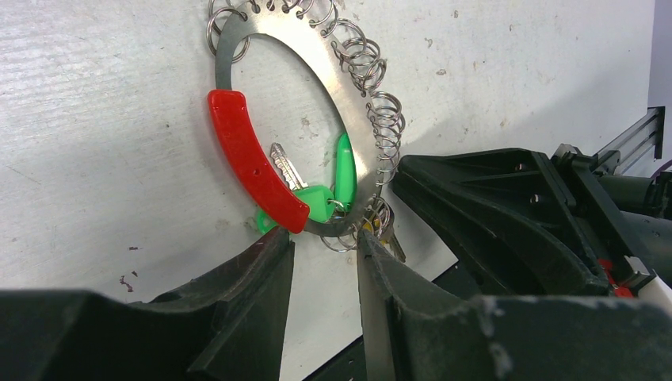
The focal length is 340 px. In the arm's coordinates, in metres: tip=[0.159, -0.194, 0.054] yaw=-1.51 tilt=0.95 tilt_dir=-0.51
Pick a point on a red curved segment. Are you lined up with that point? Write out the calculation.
Red curved segment: at (283, 206)
Spot straight below the gripper: (284, 220)
Error right in the picture: about 0.000 m
Error up in the picture: about 0.007 m
Picture right, in the arm's axes = (cos(yaw), sin(yaw)) = (cos(-1.51), sin(-1.51)) = (0.061, -0.998)
Picture up, in the arm's axes = (-sin(yaw), cos(yaw)) = (0.998, 0.061)
Move = error right * picture right + error up * picture up = 0.000 * (0.061, -0.998) + 0.007 * (0.998, 0.061) = (0.007, 0.000) m
Target = tip + move = (0.159, -0.194) + (0.007, 0.000) = (0.166, -0.194) m
Length of the move = sqrt(0.007^2 + 0.000^2) = 0.007 m
Lined up (within 0.02 m)? 0.007 < 0.02, so yes
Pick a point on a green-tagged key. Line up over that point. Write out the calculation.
Green-tagged key: at (315, 194)
Spot straight below the gripper: (284, 220)
Error right in the picture: about 0.023 m
Error up in the picture: about 0.011 m
Picture right, in the arm's axes = (cos(yaw), sin(yaw)) = (cos(-1.51), sin(-1.51)) = (0.061, -0.998)
Picture up, in the arm's axes = (-sin(yaw), cos(yaw)) = (0.998, 0.061)
Move = error right * picture right + error up * picture up = 0.023 * (0.061, -0.998) + 0.011 * (0.998, 0.061) = (0.012, -0.022) m
Target = tip + move = (0.159, -0.194) + (0.012, -0.022) = (0.171, -0.216) m
Length of the move = sqrt(0.012^2 + (-0.022)^2) = 0.025 m
Lined up to begin with (within 0.02 m)? 0.025 >= 0.02, so no
